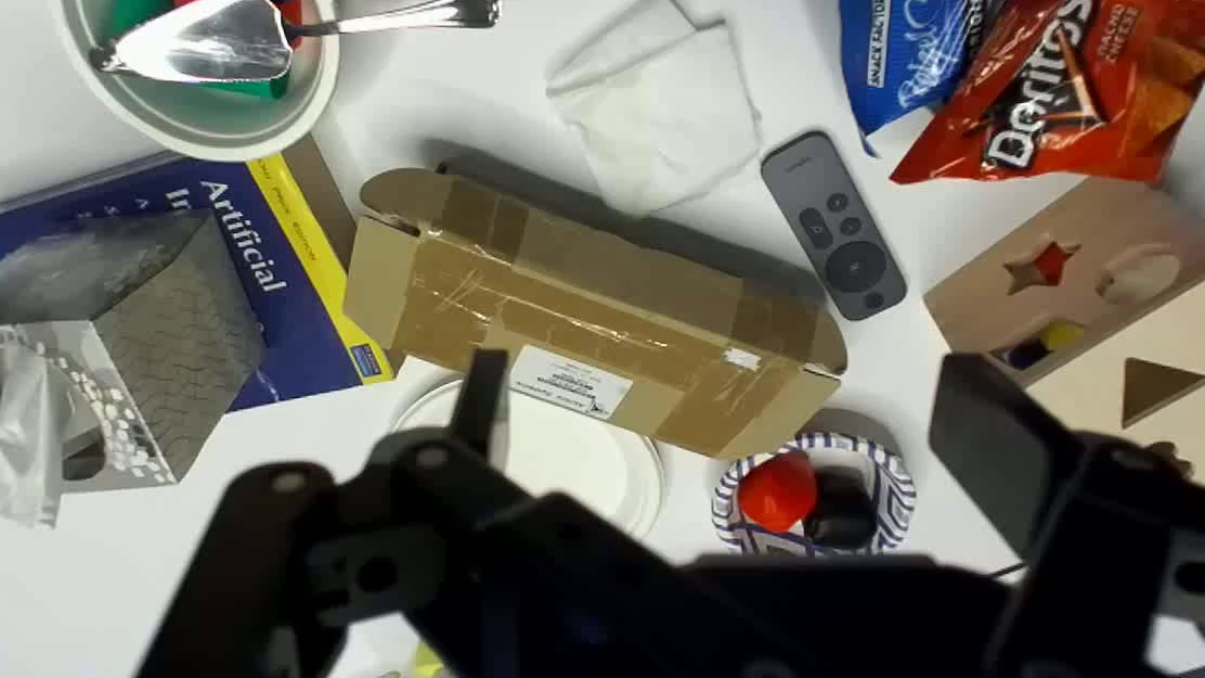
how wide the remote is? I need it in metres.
0.046 meters
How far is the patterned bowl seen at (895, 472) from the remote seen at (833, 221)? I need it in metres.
0.202 meters
